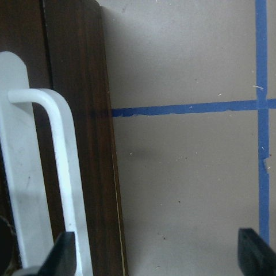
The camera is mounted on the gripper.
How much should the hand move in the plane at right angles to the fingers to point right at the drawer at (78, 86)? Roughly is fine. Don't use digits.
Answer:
Left: sixty-one millimetres; up: ninety-five millimetres
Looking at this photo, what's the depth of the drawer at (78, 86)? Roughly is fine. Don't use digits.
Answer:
Two hundred thirty-two millimetres
